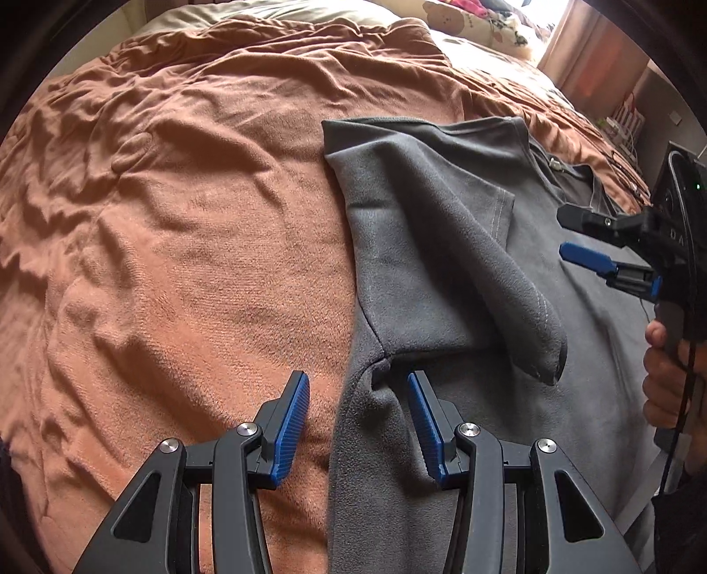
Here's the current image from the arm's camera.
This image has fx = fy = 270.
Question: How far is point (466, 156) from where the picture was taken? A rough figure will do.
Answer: 21 cm.

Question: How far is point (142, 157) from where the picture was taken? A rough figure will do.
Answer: 17 cm.

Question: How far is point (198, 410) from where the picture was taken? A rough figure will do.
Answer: 11 cm.

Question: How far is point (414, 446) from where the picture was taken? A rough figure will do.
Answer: 11 cm.

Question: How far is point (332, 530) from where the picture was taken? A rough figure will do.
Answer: 9 cm.

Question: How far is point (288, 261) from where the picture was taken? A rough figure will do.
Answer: 16 cm.

